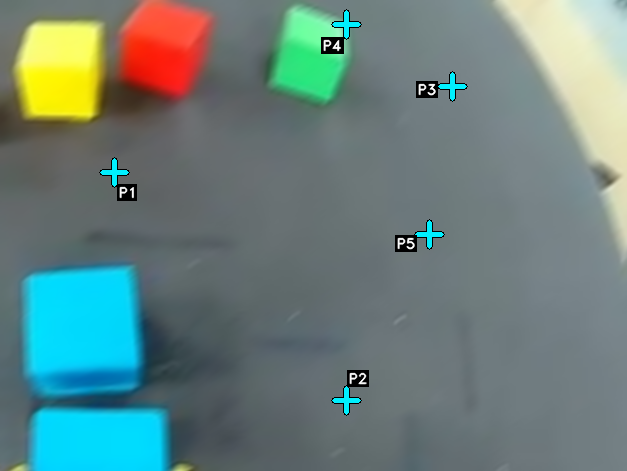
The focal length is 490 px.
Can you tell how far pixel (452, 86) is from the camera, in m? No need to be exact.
0.29

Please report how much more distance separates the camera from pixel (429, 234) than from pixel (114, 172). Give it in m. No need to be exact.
0.04

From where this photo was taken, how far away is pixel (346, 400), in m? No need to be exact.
0.16

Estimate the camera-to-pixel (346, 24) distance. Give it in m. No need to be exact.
0.28

